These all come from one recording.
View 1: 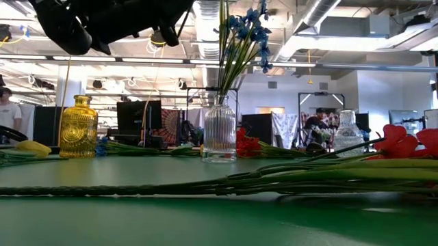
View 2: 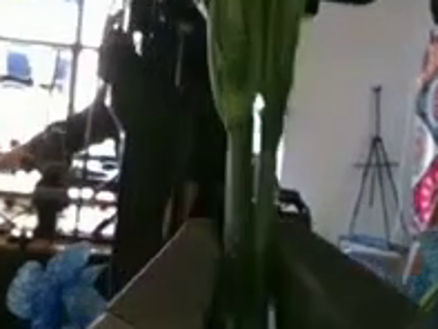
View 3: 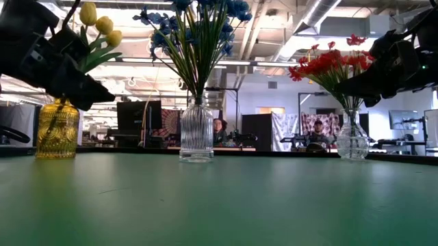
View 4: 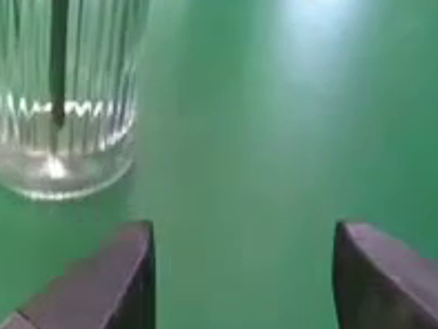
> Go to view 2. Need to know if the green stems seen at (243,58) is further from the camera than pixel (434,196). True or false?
False
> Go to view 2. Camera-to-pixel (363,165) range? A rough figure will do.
500 cm
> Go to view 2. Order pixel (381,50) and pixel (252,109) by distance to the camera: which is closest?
Pixel (252,109)
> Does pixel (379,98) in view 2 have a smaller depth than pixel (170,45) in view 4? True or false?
False
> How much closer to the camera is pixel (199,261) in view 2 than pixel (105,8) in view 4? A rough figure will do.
15 cm
